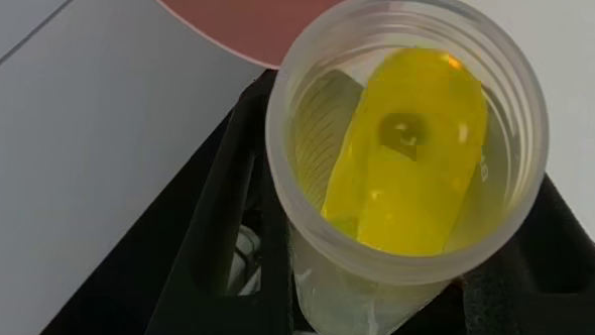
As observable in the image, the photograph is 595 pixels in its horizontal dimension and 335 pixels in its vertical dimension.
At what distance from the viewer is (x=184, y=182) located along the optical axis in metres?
0.811

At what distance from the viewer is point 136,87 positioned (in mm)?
557

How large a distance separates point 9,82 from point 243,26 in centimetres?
21.0

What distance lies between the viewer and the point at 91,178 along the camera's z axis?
1.902ft

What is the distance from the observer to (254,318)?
78mm

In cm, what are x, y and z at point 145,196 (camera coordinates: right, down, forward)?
(-16.5, 3.0, 72.2)

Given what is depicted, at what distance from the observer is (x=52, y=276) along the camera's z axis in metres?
0.622

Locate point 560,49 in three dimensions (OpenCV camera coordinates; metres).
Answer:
(0.112, -0.050, 0.270)

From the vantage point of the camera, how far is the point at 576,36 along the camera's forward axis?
25.9 centimetres

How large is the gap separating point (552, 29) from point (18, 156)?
363 millimetres

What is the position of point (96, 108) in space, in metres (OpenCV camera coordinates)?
(-0.159, -0.047, 0.518)

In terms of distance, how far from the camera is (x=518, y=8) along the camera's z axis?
0.267m

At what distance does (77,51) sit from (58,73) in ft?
0.063

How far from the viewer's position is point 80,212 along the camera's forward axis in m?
0.599

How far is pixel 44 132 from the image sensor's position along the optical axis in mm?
474
